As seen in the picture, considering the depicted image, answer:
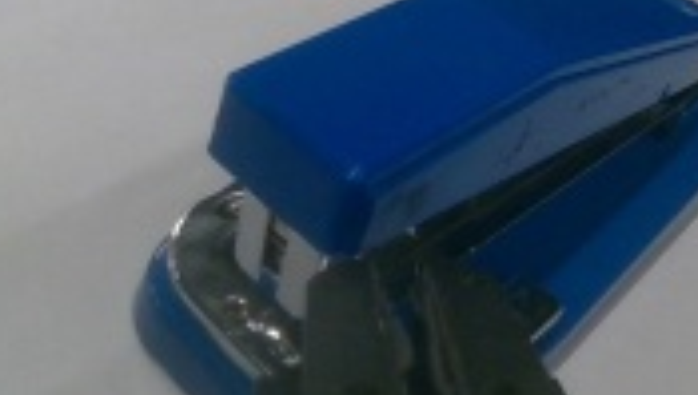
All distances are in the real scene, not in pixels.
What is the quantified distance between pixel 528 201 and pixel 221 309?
0.054 metres

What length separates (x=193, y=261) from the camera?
0.134 meters

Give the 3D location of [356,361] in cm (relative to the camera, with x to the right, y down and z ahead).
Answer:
(0.1, 1.6, 8.1)

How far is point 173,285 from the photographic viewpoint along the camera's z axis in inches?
5.28

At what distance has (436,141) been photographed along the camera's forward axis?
8.8cm

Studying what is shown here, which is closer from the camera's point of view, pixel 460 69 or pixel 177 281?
pixel 460 69

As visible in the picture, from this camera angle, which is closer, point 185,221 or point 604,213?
point 185,221

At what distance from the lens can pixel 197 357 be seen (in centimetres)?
13.2

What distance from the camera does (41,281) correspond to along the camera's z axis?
14.7cm

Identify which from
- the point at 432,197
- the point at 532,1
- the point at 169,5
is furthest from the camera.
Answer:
the point at 169,5

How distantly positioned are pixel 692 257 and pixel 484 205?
0.225 ft

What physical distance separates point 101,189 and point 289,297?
0.253 feet

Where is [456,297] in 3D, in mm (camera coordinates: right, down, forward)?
(12, 11, 96)

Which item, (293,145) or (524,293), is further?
(524,293)

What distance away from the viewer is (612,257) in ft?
0.518

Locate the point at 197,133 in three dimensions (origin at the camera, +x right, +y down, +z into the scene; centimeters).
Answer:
(-3.1, -1.3, 17.9)

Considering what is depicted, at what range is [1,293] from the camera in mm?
144

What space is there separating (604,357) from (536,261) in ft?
0.091

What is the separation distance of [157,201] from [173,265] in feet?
0.107

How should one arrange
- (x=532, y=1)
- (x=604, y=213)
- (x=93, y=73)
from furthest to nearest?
1. (x=93, y=73)
2. (x=604, y=213)
3. (x=532, y=1)

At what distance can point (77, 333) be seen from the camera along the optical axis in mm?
141

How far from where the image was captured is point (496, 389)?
78 millimetres

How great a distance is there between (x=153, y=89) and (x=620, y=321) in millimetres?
106
